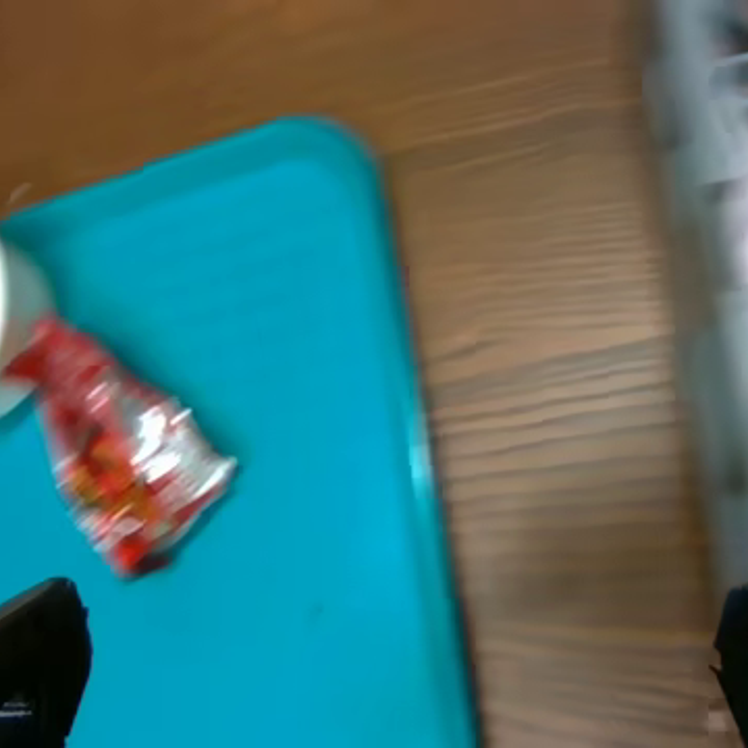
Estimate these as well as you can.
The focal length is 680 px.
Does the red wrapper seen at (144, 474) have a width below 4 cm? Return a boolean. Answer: false
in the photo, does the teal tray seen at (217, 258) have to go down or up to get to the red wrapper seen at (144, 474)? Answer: down
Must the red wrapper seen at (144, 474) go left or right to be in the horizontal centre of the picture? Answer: right
